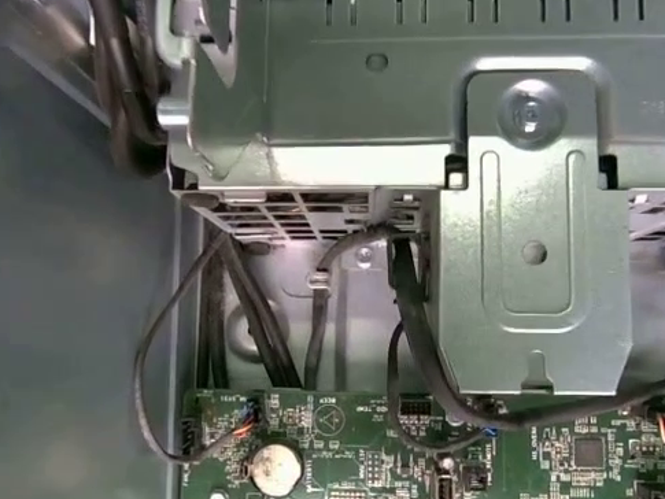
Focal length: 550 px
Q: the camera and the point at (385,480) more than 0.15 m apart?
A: Yep.
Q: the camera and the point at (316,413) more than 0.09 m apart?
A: Yep.
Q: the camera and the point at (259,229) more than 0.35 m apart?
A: Nope.
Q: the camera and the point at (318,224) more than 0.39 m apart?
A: Nope.
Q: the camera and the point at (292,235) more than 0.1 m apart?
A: Yep.
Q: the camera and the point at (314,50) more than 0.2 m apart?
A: Nope.
